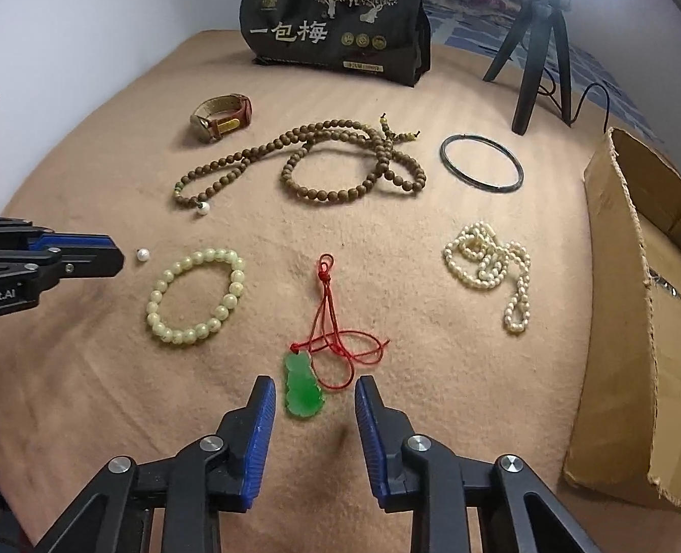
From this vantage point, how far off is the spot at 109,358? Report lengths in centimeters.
about 14.4 cm
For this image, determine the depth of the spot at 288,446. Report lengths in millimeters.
about 121 mm
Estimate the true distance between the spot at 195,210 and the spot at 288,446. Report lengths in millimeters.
about 163 mm
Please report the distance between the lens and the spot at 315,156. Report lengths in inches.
about 8.6 in
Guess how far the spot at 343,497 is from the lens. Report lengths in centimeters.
about 10.9 cm
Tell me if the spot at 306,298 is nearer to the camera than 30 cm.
yep
